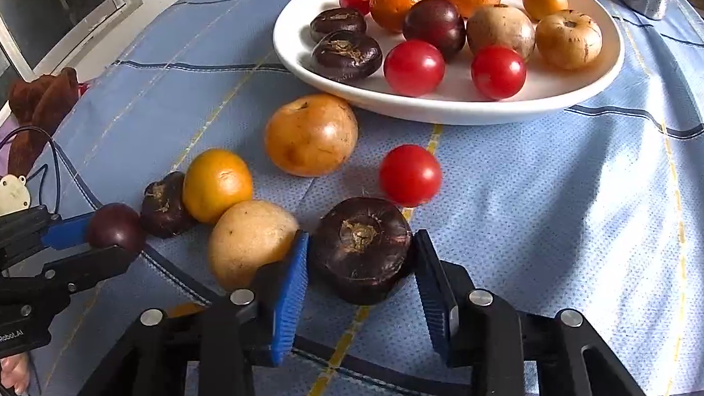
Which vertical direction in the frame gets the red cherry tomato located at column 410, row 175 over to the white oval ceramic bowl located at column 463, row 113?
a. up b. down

a

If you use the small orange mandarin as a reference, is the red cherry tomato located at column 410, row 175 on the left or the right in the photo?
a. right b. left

a

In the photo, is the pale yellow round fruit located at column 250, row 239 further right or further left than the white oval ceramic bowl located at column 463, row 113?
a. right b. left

b

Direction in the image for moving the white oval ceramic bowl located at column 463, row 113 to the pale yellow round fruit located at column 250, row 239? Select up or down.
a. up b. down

b

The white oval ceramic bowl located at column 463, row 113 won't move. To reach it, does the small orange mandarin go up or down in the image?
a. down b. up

b

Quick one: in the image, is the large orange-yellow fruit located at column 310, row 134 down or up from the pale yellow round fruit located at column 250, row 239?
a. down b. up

b

